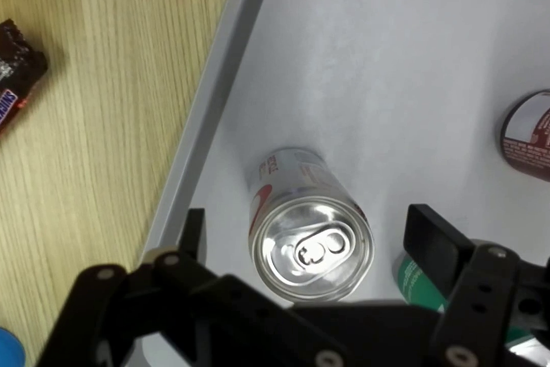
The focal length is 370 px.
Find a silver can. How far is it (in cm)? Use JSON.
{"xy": [310, 237], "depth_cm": 16.3}
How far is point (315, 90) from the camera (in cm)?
24.8
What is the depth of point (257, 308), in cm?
8.4
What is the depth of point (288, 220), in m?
0.162
